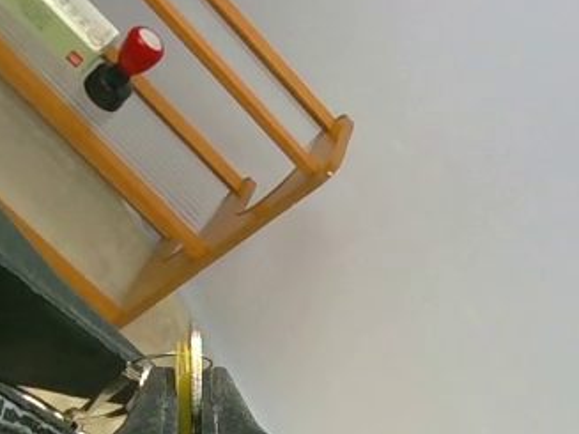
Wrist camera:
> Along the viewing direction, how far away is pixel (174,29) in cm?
52.9 cm.
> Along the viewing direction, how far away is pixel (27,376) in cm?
16.8 cm.
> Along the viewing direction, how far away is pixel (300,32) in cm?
75.7 cm.
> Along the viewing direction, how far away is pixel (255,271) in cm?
80.2 cm.
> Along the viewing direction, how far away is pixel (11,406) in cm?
13.0 cm.
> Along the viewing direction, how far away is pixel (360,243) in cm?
74.0 cm.
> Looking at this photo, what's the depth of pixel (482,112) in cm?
67.6 cm.
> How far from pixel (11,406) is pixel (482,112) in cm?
60.6 cm.
